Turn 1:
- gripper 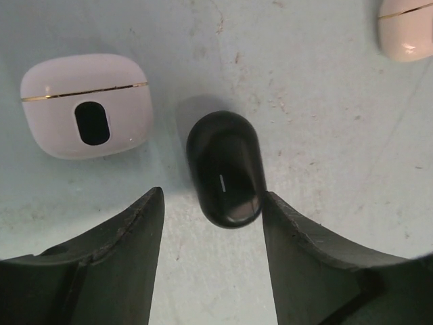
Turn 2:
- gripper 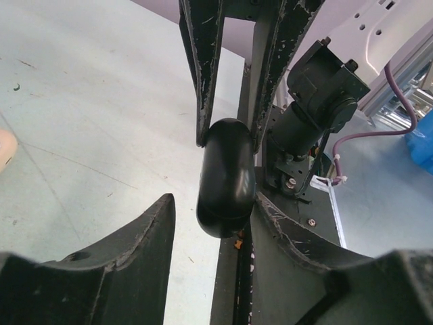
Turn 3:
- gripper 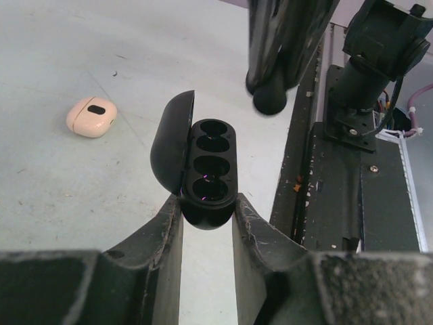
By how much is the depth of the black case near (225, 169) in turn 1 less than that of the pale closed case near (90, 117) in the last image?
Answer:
16.0 cm.
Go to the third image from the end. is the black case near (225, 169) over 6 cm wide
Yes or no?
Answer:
No.
